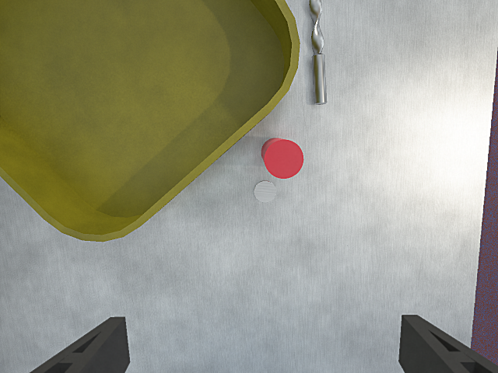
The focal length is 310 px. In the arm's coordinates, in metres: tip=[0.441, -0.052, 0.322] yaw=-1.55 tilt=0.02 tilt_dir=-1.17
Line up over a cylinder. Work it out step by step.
Cylinder: pixel (282, 158)
Where the gripper would land: (254, 184)
Offset right in the picture ≈ 0.021 m
Offset up in the picture ≈ 0.035 m
Picture right, in the arm's axes = (cos(yaw), sin(yaw)) = (cos(-1.55), sin(-1.55)) = (0.021, -1.000)
Picture up, in the arm's axes = (-sin(yaw), cos(yaw)) = (1.000, 0.021)
Move = offset right × picture right + offset up × picture up = 0.021 × (0.021, -1.000) + 0.035 × (1.000, 0.021) = (0.035, -0.020) m
Goal = tip + move = (0.441, -0.052) + (0.035, -0.020) = (0.476, -0.072) m
Length of the move = √(0.035² + (-0.020)²) = 0.040 m
Already lined up (within 0.02 m)? 0.040 ≥ 0.02, so no
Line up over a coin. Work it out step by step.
Coin: pixel (264, 191)
Where the gripper would land: (254, 184)
Offset right in the picture ≈ 0.011 m
Offset up in the picture ≈ -0.008 m
Picture right, in the arm's axes = (cos(yaw), sin(yaw)) = (cos(-1.55), sin(-1.55)) = (0.021, -1.000)
Picture up, in the arm's axes = (-sin(yaw), cos(yaw)) = (1.000, 0.021)
Move = offset right × picture right + offset up × picture up = 0.011 × (0.021, -1.000) + (-0.008) × (1.000, 0.021) = (-0.008, -0.011) m
Goal = tip + move = (0.441, -0.052) + (-0.008, -0.011) = (0.433, -0.063) m
Length of the move = √((-0.008)² + (-0.011)²) = 0.014 m
Already lined up (within 0.02 m)? 0.014 < 0.02, so yes
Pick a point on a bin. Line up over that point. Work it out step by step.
Bin: pixel (131, 100)
Where the gripper would land: (254, 184)
Offset right in the picture ≈ -0.124 m
Offset up in the picture ≈ 0.090 m
Picture right, in the arm's axes = (cos(yaw), sin(yaw)) = (cos(-1.55), sin(-1.55)) = (0.021, -1.000)
Picture up, in the arm's axes = (-sin(yaw), cos(yaw)) = (1.000, 0.021)
Move = offset right × picture right + offset up × picture up = -0.124 × (0.021, -1.000) + 0.090 × (1.000, 0.021) = (0.087, 0.126) m
Goal = tip + move = (0.441, -0.052) + (0.087, 0.126) = (0.528, 0.074) m
Length of the move = √(0.087² + 0.126²) = 0.153 m
Already lined up (within 0.02 m)? 0.153 ≥ 0.02, so no
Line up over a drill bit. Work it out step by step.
Drill bit: pixel (317, 54)
Where the gripper would land: (254, 184)
Offset right in the picture ≈ 0.063 m
Offset up in the picture ≈ 0.128 m
Picture right, in the arm's axes = (cos(yaw), sin(yaw)) = (cos(-1.55), sin(-1.55)) = (0.021, -1.000)
Picture up, in the arm's axes = (-sin(yaw), cos(yaw)) = (1.000, 0.021)
Move = offset right × picture right + offset up × picture up = 0.063 × (0.021, -1.000) + 0.128 × (1.000, 0.021) = (0.129, -0.060) m
Goal = tip + move = (0.441, -0.052) + (0.129, -0.060) = (0.570, -0.112) m
Length of the move = √(0.129² + (-0.060)²) = 0.142 m
Already lined up (within 0.02 m)? 0.142 ≥ 0.02, so no
